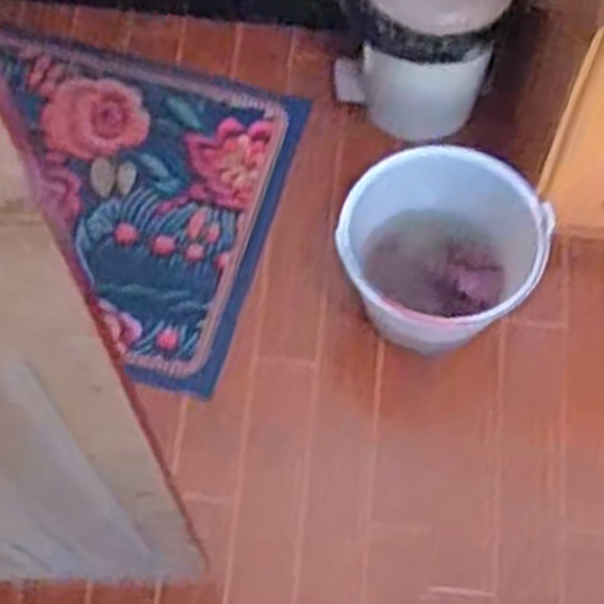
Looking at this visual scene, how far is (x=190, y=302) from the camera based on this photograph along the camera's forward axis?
154.1 centimetres

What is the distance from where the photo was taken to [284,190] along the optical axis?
162.1 centimetres

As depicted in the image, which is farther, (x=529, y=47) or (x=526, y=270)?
(x=529, y=47)

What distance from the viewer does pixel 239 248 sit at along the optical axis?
1.580 meters

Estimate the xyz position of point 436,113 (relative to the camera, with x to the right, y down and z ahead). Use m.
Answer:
(0.222, -0.300, 1.628)

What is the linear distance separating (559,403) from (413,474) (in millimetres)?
249

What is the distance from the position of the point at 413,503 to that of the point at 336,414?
18.2 cm

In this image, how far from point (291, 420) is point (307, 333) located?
0.143m

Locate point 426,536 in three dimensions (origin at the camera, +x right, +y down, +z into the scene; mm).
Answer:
(183, 342, 1366)

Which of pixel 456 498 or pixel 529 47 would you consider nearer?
pixel 456 498

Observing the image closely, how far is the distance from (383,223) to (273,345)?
0.262m

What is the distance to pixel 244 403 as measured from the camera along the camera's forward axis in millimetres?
1479

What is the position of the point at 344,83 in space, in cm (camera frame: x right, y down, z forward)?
(7.2, -35.3, 166.2)

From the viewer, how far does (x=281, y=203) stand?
1.610 m

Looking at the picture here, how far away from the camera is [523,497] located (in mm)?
1380

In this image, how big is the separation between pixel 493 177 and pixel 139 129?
2.065 ft

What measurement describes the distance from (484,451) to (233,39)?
2.749 feet

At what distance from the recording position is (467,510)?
1.378 m

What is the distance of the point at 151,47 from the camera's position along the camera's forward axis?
1.744 m

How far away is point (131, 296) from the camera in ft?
5.059
